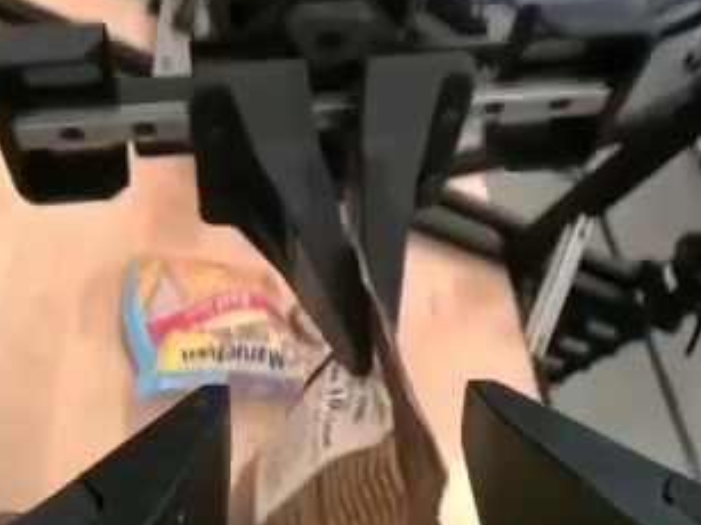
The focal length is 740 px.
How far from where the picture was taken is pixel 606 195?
2.535ft

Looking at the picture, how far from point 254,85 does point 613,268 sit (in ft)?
2.803

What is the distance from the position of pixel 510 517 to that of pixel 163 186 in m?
0.564

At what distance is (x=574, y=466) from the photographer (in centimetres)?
7.8

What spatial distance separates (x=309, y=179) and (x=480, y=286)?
64.7cm

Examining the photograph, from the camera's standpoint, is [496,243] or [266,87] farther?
[496,243]

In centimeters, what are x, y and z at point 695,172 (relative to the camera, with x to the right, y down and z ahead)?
(178.7, -47.0, 407.8)

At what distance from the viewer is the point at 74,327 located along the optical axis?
492mm

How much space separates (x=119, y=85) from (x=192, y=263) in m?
0.342

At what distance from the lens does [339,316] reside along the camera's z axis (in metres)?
0.169

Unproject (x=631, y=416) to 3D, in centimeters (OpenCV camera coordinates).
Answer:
(88.4, 49.2, 244.6)

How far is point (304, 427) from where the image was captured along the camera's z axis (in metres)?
0.179

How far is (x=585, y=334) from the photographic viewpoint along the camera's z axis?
94.8 centimetres

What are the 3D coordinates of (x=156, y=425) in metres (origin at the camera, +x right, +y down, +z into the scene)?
(-0.024, 0.020, 0.087)

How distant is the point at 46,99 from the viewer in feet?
0.645

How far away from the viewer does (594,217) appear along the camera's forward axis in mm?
794

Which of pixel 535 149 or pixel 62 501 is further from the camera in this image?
pixel 535 149

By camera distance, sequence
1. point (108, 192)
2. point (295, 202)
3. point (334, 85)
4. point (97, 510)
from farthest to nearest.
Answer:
point (108, 192) > point (334, 85) > point (295, 202) > point (97, 510)

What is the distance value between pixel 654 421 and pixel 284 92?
2.589 meters

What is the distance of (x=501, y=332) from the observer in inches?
30.75

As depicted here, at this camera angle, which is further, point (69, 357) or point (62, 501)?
point (69, 357)

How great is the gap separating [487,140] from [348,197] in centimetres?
7.1

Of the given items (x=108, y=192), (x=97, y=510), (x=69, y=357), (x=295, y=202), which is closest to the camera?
(x=97, y=510)
